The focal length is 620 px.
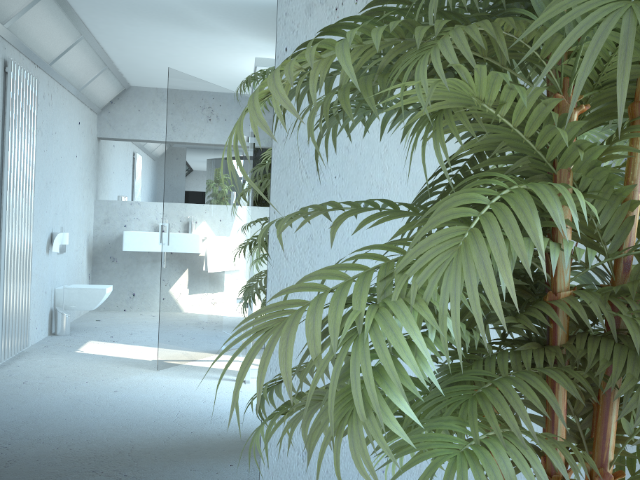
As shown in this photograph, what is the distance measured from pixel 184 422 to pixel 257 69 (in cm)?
108

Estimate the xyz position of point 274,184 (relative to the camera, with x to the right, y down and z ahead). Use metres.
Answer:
(-0.14, -0.17, 1.87)

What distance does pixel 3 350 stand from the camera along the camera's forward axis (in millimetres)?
1791

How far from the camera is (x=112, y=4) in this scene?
181cm

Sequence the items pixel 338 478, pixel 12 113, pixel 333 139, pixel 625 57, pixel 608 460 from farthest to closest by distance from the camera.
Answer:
pixel 12 113 → pixel 333 139 → pixel 608 460 → pixel 338 478 → pixel 625 57

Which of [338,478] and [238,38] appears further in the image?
[238,38]

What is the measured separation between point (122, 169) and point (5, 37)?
19.3 inches

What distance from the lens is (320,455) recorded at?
60 centimetres

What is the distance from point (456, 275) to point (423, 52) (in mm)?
249

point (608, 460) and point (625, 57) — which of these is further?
point (608, 460)

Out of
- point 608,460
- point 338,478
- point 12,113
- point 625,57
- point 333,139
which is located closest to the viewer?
point 625,57

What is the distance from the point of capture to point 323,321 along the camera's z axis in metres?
0.65

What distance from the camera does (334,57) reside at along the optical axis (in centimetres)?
77

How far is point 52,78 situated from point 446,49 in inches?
58.4

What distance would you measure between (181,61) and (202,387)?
3.19ft

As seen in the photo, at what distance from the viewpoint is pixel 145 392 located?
6.06 ft

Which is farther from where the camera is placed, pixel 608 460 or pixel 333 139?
pixel 333 139

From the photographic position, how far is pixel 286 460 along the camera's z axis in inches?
74.6

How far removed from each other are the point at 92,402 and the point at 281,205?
31.4 inches

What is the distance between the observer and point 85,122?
1.81 meters

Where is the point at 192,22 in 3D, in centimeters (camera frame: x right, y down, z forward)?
(-38, -64, 184)

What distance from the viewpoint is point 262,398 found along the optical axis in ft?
3.54

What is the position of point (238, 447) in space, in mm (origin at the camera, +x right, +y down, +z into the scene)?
(-246, 627, 1890)
